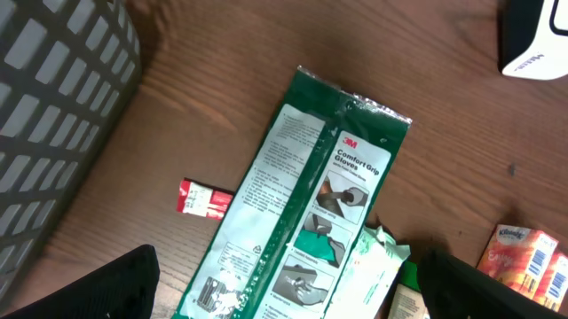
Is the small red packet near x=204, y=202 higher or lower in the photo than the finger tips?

higher

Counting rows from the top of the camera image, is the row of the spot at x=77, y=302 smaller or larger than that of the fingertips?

larger

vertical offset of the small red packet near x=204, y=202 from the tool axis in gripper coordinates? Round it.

10 cm down

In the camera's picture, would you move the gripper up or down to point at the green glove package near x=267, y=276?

down

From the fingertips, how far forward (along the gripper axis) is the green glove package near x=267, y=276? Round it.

approx. 13 cm

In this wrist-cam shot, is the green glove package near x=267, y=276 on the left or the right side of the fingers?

left

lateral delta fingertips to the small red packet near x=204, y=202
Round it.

9 cm to the left

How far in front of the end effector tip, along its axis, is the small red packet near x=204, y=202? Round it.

approx. 18 cm

